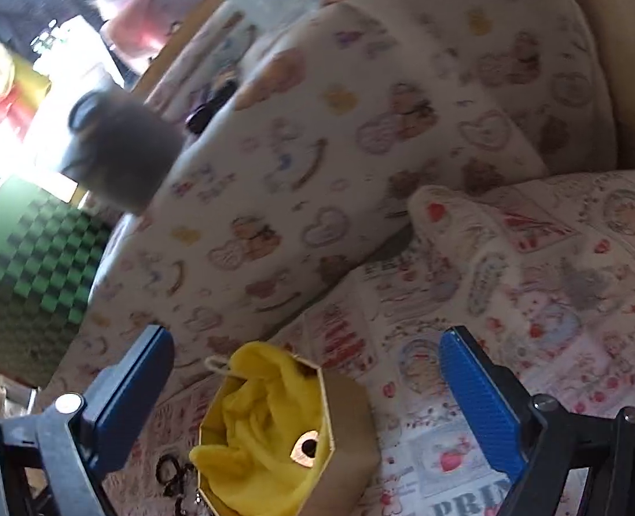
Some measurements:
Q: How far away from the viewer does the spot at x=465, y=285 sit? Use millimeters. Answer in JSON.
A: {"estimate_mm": 182}
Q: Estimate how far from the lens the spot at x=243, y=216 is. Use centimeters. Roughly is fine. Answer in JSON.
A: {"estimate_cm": 22}
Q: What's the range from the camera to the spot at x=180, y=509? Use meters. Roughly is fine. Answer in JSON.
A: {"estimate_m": 0.25}
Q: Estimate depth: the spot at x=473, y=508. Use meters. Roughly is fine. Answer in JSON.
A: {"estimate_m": 0.11}
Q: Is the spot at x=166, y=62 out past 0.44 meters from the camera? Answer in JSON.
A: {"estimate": false}
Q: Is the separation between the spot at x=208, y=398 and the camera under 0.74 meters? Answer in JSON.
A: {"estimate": true}
